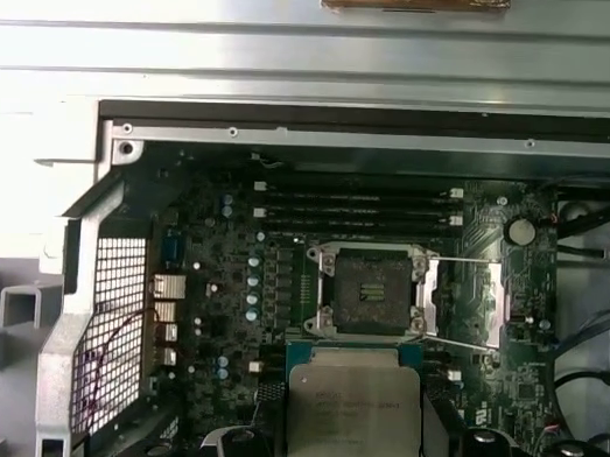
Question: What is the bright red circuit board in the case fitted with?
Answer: The board is green, not red.

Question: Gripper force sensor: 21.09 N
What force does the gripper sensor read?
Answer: The gripper force sensor reads 21.09 N.

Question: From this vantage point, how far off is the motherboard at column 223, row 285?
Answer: Around 36.3 centimeters

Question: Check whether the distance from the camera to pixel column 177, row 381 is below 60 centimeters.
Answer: Yes

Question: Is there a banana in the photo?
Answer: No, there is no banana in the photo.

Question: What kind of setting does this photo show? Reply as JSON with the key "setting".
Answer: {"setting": "inside an open metal computer case"}

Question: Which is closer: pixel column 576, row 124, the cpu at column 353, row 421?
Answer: The cpu at column 353, row 421

